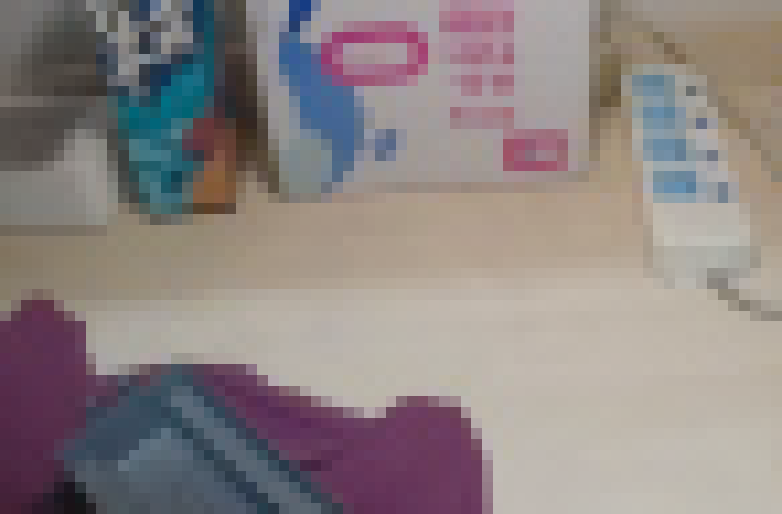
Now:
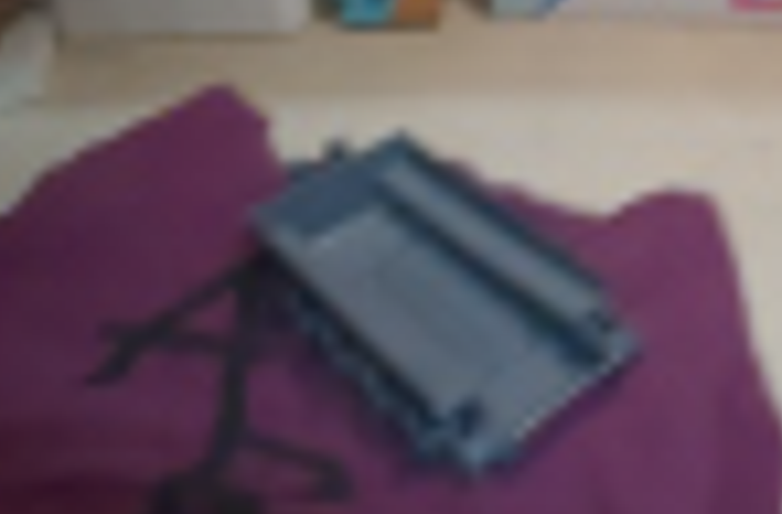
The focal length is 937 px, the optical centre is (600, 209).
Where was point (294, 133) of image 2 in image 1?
[107, 340]
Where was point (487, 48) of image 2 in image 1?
[276, 234]
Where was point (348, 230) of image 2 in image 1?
[145, 452]
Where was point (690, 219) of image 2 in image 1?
[443, 428]
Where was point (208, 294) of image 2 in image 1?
out of view
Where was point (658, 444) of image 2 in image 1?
out of view
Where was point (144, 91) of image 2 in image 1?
out of view
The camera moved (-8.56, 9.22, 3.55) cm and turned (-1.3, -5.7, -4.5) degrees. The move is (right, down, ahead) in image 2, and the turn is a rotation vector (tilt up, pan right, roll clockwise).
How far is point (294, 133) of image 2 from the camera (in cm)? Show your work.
Same point in image 1: (107, 340)
Lens distortion: too large to triangulate
Depth by eye ≈ 52.7 cm
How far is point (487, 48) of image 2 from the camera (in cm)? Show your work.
Same point in image 1: (276, 234)
Lens distortion: too large to triangulate
Depth by eye ≈ 60.4 cm
